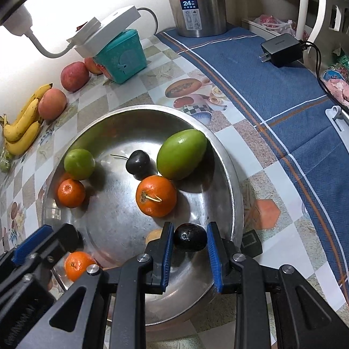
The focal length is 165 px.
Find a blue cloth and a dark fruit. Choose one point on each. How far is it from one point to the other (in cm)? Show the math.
Blue cloth: at (283, 89), depth ≈ 18.3 cm
Dark fruit: at (190, 237), depth ≈ 11.7 cm
Gap in the image plane ≈ 22.8 cm
Depth gap = 18.3 - 11.7 = 6.6 cm
Total distance = √(gap in the image plane² + depth gap²) = √(22.8² + 6.6²) = 23.7 cm
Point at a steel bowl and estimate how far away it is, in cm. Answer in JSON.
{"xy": [224, 161], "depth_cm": 13.0}
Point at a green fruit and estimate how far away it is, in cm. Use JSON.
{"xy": [79, 164], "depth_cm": 15.1}
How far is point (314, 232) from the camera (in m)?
0.126
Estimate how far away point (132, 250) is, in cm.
15.4
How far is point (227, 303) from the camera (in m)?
0.123
